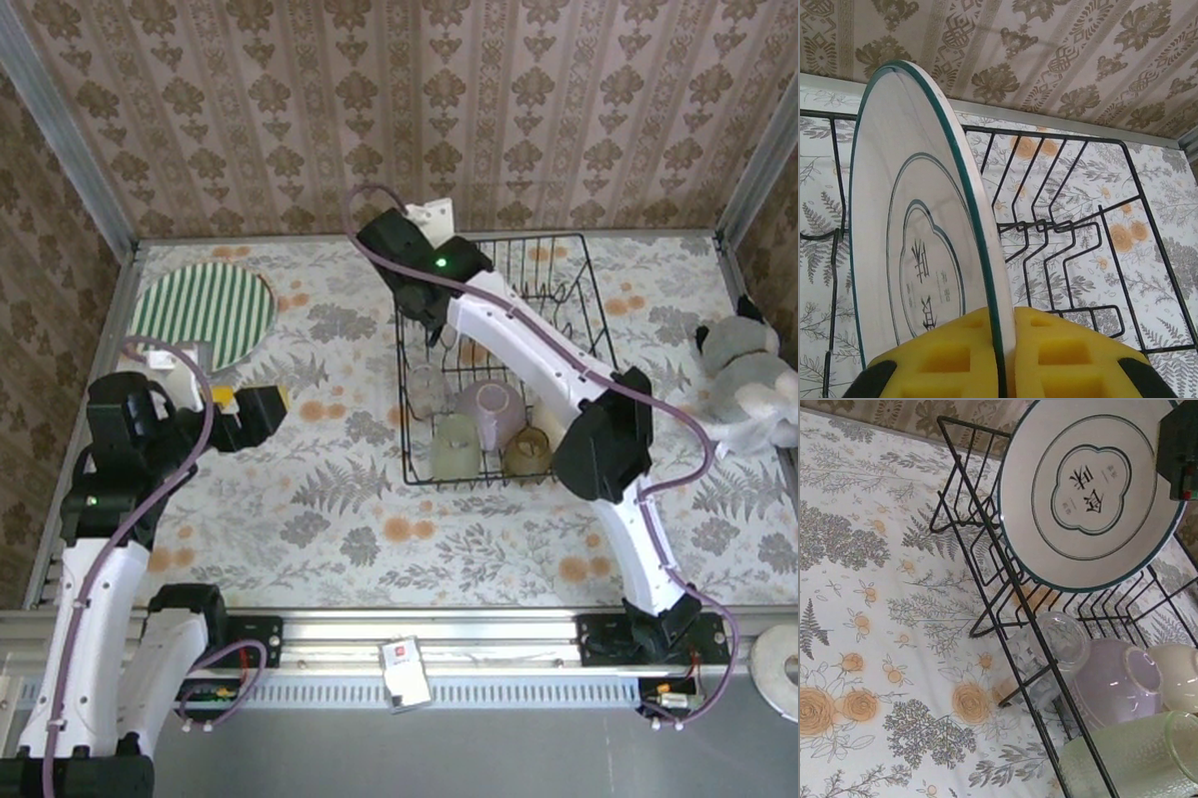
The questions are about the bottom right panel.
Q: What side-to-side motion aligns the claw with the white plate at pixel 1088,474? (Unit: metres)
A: Right 0.102 metres.
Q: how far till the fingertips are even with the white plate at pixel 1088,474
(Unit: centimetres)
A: 35.1 centimetres.
